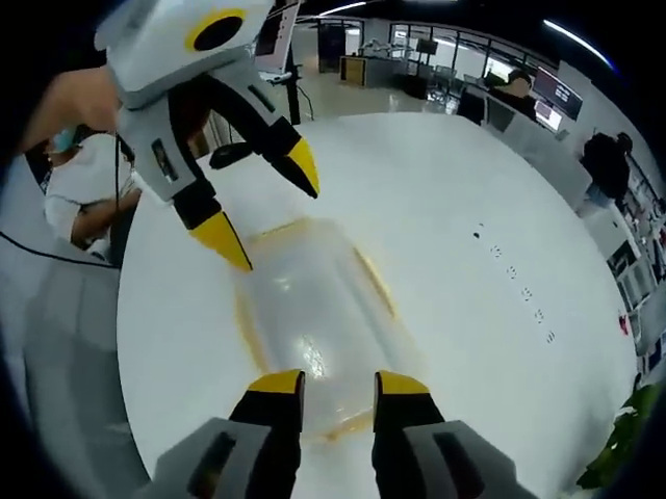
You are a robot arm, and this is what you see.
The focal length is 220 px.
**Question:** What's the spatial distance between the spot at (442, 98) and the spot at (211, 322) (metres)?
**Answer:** 5.003m

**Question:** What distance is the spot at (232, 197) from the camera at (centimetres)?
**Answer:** 34.0cm

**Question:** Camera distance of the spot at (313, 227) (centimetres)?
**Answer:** 29.9cm

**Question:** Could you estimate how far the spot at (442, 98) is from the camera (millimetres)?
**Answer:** 3025mm

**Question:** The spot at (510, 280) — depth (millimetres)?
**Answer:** 252mm

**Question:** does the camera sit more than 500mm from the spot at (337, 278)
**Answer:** no

